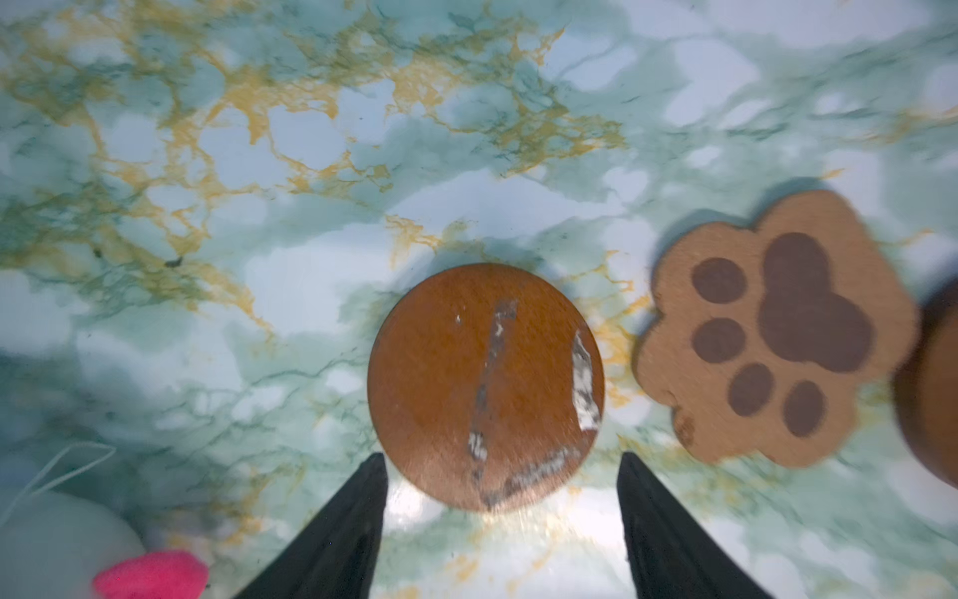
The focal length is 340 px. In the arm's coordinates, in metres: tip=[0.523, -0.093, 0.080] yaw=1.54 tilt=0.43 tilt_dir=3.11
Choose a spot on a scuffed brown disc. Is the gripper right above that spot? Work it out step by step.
Scuffed brown disc: pixel (484, 338)
Where the gripper would land: (494, 402)
Gap right in the image ≈ -0.004 m
Gap up in the image ≈ 0.026 m
Image right, in the arm's axes = (cos(yaw), sin(yaw)) = (cos(1.54), sin(1.54)) = (0.031, 1.000)
Image up, in the arm's axes = (-sin(yaw), cos(yaw)) = (-1.000, 0.031)
Move = gap right * image right + gap up * image up = -0.004 * (0.031, 1.000) + 0.026 * (-1.000, 0.031) = (-0.026, -0.003) m
Goal = tip + move = (0.523, -0.093) + (-0.026, -0.003) = (0.497, -0.096) m
Length of the move = sqrt((-0.026)^2 + (-0.003)^2) = 0.026 m
Lined up (within 0.02 m)? 0.026 >= 0.02, so no
